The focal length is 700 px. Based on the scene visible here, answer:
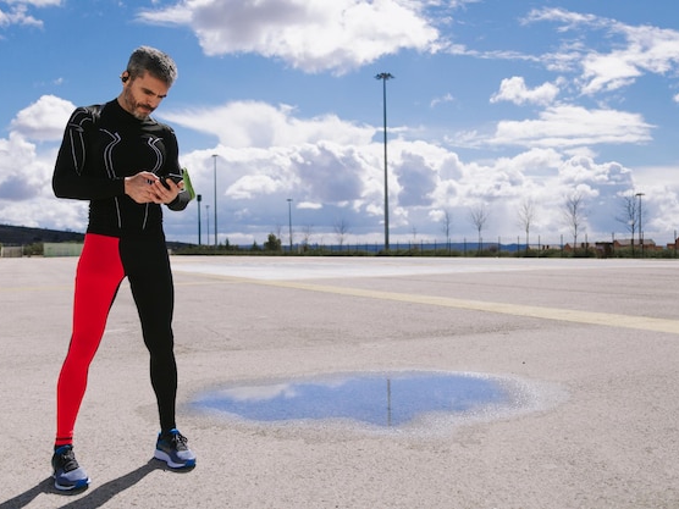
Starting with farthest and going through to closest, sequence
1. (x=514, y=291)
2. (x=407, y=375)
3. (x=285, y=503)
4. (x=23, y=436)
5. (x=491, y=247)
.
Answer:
(x=491, y=247) → (x=514, y=291) → (x=407, y=375) → (x=23, y=436) → (x=285, y=503)

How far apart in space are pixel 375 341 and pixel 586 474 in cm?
416

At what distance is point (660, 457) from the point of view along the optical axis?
11.2 feet

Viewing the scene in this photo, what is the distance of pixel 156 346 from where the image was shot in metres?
3.37

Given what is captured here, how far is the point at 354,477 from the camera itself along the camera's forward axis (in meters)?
3.10

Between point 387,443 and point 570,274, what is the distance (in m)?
17.5

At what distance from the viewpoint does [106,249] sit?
10.3ft

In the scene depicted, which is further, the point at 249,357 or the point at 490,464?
the point at 249,357

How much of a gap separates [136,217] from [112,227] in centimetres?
11

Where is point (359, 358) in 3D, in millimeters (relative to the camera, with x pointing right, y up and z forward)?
(180, -931, 6236)

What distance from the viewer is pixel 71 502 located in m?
2.86

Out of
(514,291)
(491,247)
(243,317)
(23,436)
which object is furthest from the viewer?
(491,247)

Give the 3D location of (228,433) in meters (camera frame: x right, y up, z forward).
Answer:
(-0.61, -0.99, 3.83)

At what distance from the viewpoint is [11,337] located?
7.87 metres

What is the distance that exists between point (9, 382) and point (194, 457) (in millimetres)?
2749

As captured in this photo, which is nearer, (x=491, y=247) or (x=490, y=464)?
(x=490, y=464)

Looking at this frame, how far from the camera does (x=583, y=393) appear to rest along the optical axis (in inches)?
188

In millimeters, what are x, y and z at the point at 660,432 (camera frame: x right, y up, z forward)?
(1746, -972, 3825)

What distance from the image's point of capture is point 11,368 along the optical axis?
5.98m

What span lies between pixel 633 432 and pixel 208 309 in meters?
7.78

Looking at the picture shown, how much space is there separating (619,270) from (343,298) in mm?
13214

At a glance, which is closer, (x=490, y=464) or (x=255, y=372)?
(x=490, y=464)

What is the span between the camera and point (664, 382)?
5.08 meters
